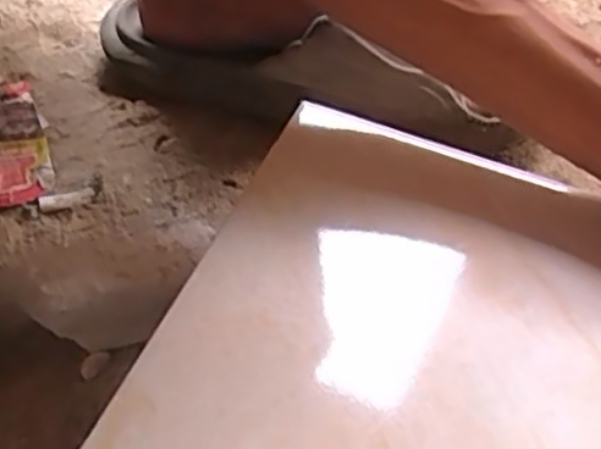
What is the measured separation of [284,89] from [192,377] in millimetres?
239

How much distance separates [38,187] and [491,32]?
290mm

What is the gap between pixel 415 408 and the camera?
1.006ft

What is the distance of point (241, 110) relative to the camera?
1.667 ft

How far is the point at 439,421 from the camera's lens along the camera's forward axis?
30.3 cm

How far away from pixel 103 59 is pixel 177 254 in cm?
21.6

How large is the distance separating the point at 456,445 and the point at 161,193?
0.846 feet

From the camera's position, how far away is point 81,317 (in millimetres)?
378

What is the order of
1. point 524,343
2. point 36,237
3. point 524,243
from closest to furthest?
1. point 524,343
2. point 524,243
3. point 36,237

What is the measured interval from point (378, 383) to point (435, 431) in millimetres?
30

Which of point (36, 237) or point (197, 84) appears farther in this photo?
point (197, 84)

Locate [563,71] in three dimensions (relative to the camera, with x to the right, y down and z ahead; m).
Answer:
(0.118, -0.069, 0.342)

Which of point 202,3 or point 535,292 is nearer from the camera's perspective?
point 535,292

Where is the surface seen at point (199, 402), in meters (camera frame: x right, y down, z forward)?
(-0.040, 0.071, 0.301)

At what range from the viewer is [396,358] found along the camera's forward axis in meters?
0.321

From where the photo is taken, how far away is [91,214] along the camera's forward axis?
18.38 inches

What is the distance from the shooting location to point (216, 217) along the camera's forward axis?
0.473m

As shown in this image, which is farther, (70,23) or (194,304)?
(70,23)

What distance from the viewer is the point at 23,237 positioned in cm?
45.5

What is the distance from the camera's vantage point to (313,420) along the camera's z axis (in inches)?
11.82

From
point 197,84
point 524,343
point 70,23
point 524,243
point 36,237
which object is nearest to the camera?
point 524,343

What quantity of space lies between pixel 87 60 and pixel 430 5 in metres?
0.305

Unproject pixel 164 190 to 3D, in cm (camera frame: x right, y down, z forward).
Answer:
(-8.7, -2.1, 48.1)
